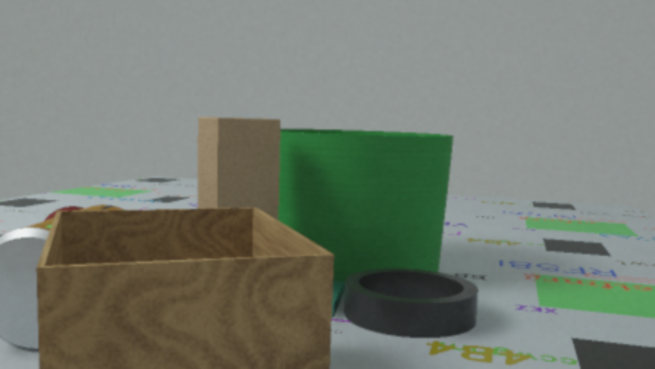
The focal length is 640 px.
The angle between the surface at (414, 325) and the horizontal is 90°.
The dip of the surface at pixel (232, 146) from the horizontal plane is 90°.
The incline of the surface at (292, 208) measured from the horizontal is 87°.
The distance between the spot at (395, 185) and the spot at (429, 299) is 5 inches.
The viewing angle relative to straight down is 84°.
